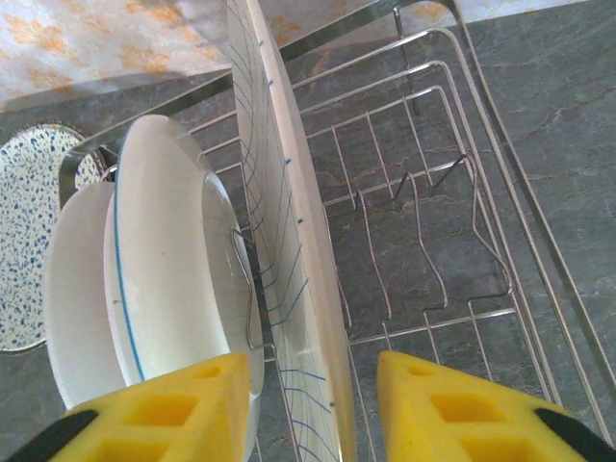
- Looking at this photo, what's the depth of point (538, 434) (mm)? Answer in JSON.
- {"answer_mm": 57}
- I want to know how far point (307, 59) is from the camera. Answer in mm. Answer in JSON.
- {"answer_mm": 359}
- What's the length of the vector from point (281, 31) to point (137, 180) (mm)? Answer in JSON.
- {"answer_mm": 250}
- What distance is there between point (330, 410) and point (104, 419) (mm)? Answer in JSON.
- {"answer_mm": 41}
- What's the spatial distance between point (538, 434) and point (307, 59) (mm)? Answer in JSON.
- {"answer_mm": 361}
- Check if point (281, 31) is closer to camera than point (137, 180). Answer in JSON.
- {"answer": false}
